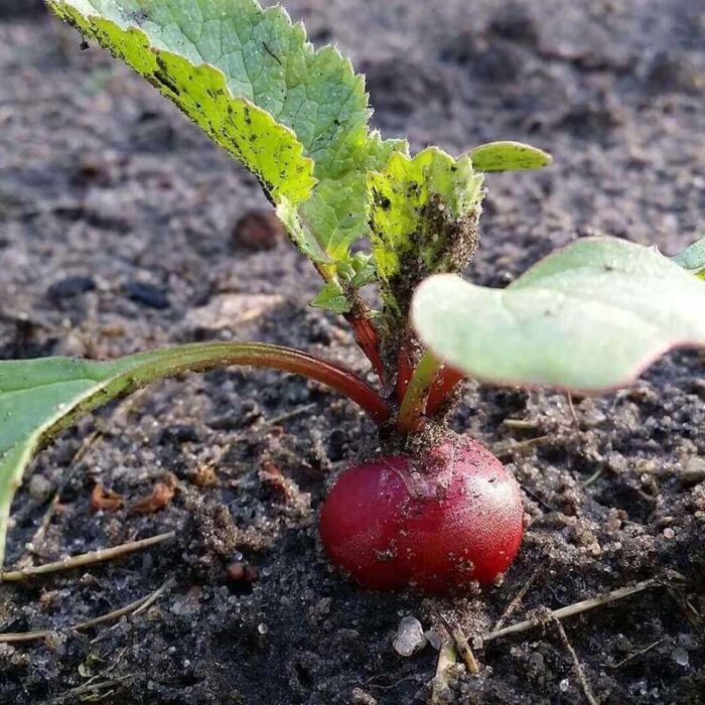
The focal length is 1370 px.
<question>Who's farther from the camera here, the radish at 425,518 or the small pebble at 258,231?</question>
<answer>the small pebble</answer>
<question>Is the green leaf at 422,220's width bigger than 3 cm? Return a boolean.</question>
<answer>false</answer>
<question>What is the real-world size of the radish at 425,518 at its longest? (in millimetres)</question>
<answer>25 mm</answer>
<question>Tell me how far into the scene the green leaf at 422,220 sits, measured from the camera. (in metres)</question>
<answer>0.166 m</answer>
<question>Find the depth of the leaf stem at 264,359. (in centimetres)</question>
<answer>17.3 cm</answer>
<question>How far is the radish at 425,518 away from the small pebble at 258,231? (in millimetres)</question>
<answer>126 mm</answer>
